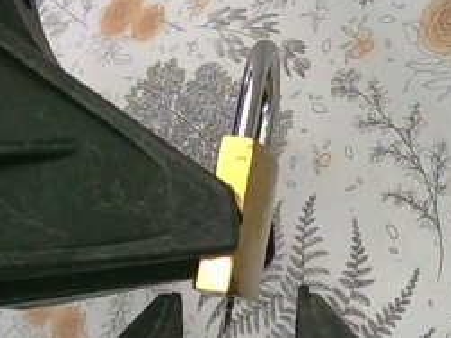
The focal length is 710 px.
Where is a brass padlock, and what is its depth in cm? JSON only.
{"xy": [247, 164], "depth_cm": 13.7}
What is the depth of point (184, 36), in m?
0.470
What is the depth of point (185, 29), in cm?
47.1
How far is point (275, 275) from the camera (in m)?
0.351
